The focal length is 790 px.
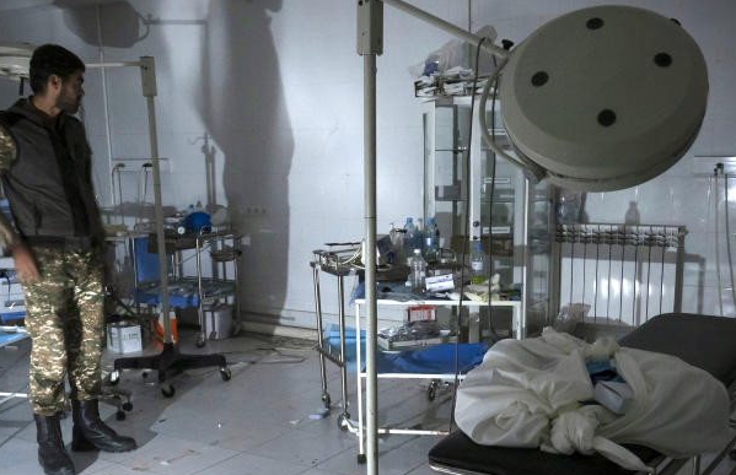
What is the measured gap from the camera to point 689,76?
5.48ft

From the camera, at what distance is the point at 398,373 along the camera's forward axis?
138 inches

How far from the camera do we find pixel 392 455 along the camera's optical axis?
3702 millimetres

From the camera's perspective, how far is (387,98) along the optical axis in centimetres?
547

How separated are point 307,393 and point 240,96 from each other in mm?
2557

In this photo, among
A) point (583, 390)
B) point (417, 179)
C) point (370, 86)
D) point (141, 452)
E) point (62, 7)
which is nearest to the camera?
point (583, 390)

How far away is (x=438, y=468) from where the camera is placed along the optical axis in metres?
2.00

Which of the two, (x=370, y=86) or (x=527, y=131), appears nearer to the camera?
(x=527, y=131)

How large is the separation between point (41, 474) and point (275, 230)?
290 cm

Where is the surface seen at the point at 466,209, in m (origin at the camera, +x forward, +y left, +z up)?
(4.91, -0.60, 0.17)

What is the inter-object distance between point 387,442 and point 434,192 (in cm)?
183

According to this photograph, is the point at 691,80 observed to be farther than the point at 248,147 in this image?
No

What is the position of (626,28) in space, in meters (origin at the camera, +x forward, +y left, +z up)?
(1.74, -0.55, 0.44)

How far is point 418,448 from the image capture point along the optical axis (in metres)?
3.79

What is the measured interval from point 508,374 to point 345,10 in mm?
4012

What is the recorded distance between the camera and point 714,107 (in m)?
4.45

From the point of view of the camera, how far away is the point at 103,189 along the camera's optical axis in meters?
6.95

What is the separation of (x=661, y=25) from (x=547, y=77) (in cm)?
26

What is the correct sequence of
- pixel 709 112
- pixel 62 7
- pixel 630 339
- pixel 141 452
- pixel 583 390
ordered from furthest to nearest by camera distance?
pixel 62 7
pixel 709 112
pixel 141 452
pixel 630 339
pixel 583 390

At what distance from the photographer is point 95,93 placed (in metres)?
6.79

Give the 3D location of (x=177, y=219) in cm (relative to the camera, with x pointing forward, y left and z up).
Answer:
(624, 151, 14)

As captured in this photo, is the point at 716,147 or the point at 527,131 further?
the point at 716,147

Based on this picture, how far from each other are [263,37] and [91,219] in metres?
2.73
